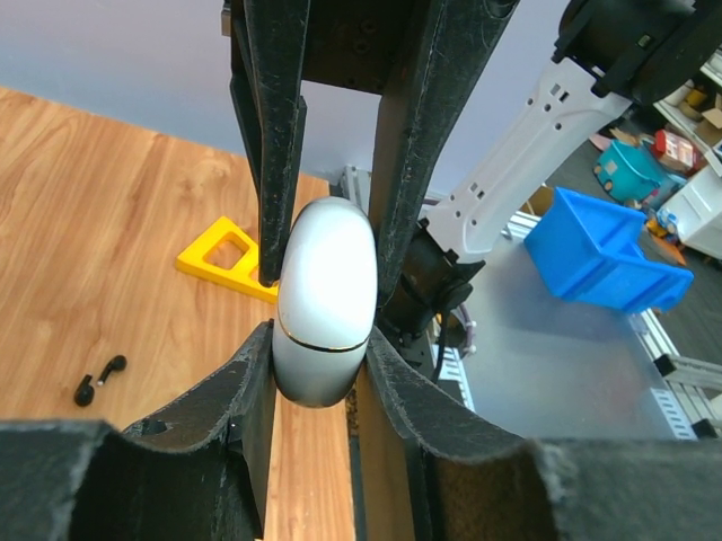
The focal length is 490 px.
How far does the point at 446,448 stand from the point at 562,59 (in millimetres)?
420

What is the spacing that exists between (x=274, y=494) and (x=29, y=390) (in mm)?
222

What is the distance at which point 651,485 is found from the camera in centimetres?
3.4

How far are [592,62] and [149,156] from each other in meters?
0.52

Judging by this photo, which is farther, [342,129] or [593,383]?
[342,129]

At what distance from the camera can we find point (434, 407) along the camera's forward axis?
0.286 feet

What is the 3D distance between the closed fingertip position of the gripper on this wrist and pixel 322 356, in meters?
0.04

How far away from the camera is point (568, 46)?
1.311 feet

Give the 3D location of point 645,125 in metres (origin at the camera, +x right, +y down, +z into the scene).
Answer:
(2.516, -1.286, 4.506)

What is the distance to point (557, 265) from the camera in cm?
80.5

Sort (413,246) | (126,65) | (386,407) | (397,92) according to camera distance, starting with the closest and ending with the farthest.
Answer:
(386,407) < (397,92) < (413,246) < (126,65)

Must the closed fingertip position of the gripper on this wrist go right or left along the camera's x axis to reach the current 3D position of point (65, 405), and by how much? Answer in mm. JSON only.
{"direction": "left", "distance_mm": 232}

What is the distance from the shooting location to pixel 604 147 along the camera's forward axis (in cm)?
416.9

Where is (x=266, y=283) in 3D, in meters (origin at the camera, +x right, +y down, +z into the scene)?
(-0.026, 0.004, 0.131)

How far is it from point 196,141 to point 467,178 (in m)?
0.46

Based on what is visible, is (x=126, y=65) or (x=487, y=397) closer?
(x=487, y=397)

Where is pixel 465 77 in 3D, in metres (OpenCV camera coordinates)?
(0.024, -0.046, 0.117)

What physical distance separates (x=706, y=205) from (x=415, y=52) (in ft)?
12.81

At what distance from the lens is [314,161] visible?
0.80m

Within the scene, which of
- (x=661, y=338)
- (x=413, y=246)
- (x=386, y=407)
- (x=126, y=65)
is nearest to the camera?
(x=386, y=407)

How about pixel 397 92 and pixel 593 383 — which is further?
pixel 593 383

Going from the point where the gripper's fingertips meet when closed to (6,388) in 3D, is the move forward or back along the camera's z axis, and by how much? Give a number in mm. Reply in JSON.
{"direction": "forward", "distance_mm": 223}

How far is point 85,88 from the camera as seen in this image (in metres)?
0.67

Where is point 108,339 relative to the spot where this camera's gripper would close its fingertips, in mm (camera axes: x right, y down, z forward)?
(-223, 46, 289)

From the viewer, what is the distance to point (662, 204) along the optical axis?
3.61 m

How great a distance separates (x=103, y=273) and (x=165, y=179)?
0.18 m

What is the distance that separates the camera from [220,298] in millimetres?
525
